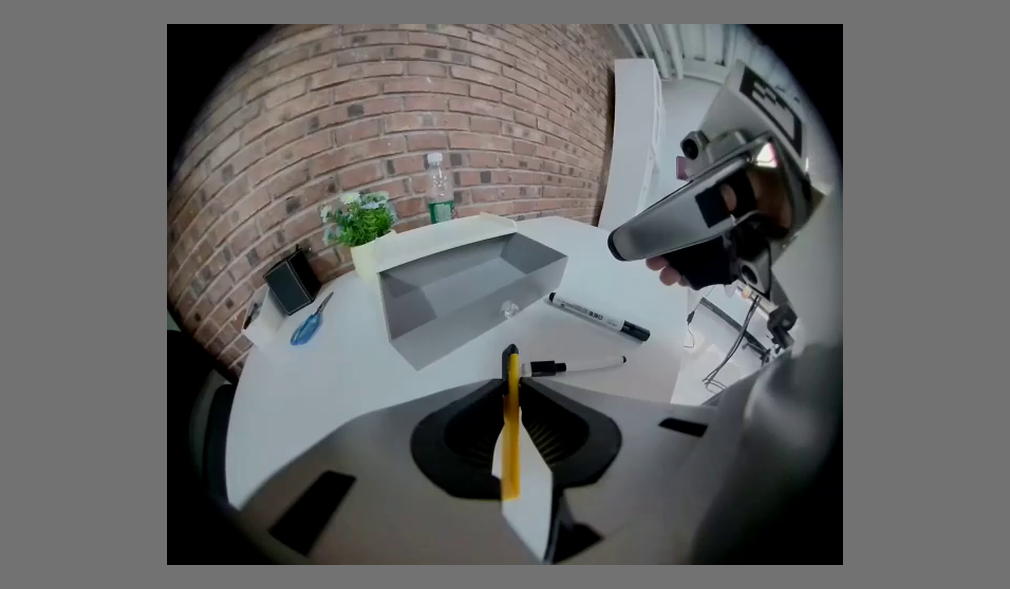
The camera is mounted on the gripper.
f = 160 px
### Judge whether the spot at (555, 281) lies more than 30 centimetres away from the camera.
no

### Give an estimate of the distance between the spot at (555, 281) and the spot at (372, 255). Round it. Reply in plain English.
The actual distance between the spot at (555, 281) and the spot at (372, 255) is close to 27 centimetres.

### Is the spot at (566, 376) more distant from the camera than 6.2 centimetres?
yes

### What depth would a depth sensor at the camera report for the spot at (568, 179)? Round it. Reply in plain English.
From the viewpoint of this photo, the spot at (568, 179) is 71 centimetres away.

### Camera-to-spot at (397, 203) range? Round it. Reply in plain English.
In camera coordinates, the spot at (397, 203) has a depth of 35 centimetres.

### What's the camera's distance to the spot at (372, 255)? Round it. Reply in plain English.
The estimated depth of the spot at (372, 255) from the camera is 18 centimetres.

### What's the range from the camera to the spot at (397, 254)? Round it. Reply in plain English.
The range from the camera to the spot at (397, 254) is 20 centimetres.

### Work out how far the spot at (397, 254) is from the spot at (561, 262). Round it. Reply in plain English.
From the spot at (397, 254) to the spot at (561, 262) it is 24 centimetres.

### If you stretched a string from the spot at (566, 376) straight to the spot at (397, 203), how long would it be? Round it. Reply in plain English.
From the spot at (566, 376) to the spot at (397, 203) it is 53 centimetres.

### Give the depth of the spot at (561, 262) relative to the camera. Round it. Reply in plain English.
Relative to the camera, the spot at (561, 262) sits at a depth of 22 centimetres.

